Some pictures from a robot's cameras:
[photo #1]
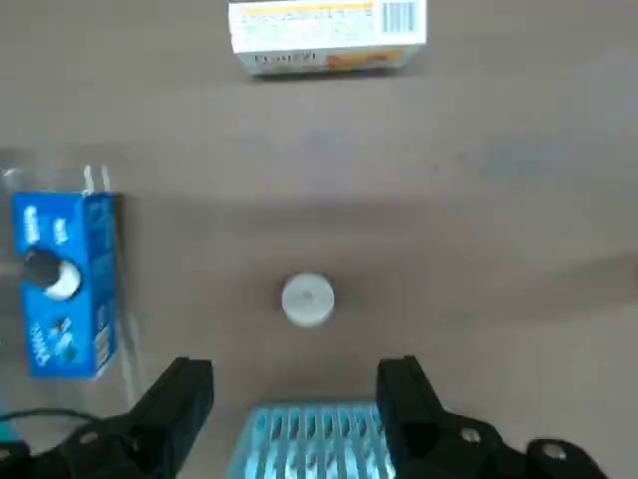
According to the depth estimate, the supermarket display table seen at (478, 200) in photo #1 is 430 millimeters from the camera.
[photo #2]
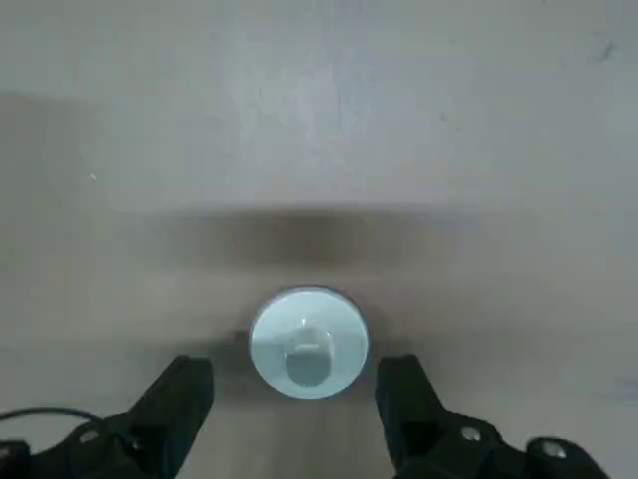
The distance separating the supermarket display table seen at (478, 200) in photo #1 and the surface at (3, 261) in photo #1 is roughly 537 millimeters.
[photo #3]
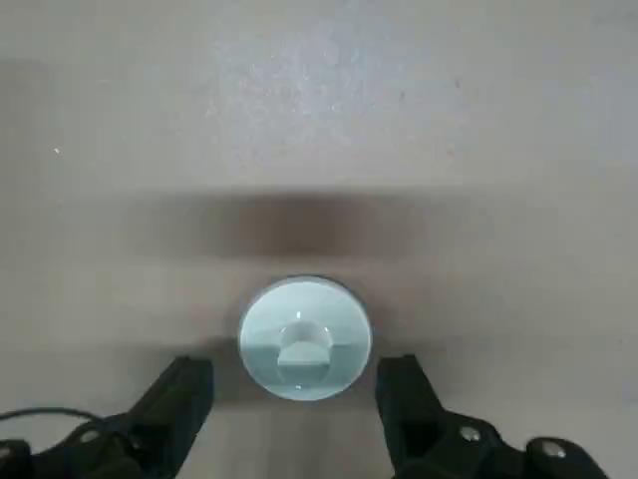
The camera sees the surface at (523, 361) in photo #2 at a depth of 207 millimeters.
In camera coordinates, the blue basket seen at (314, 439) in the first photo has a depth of 407 millimeters.
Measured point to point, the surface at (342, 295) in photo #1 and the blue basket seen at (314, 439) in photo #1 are 156 millimeters apart.
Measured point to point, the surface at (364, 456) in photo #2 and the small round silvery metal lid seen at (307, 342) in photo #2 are 80 millimeters apart.
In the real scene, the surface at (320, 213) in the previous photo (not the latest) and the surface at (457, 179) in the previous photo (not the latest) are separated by 69 millimeters, point to point.
